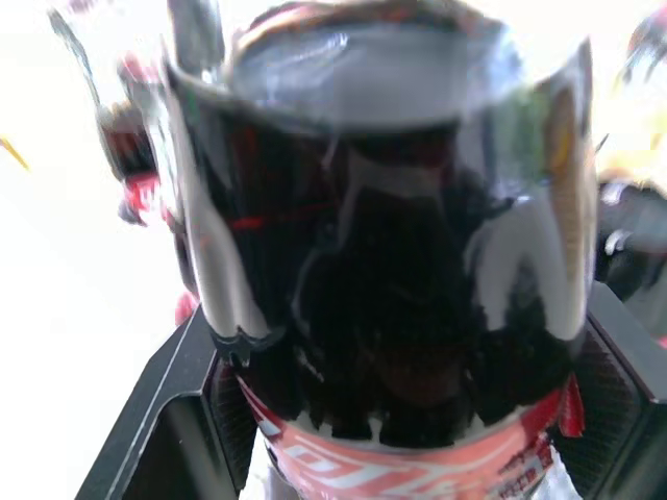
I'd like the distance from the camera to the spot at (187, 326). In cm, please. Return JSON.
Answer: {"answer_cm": 6.9}
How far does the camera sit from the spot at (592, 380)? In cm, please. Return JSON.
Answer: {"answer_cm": 6.3}
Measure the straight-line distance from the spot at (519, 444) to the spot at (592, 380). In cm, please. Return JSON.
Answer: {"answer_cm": 1.5}
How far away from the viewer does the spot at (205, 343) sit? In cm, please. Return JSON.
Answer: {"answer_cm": 6.4}
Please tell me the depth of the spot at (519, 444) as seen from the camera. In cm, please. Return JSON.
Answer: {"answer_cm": 6.0}
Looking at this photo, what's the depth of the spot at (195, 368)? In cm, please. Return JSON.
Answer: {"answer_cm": 6.1}
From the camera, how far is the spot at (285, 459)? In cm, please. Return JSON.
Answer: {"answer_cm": 6.5}
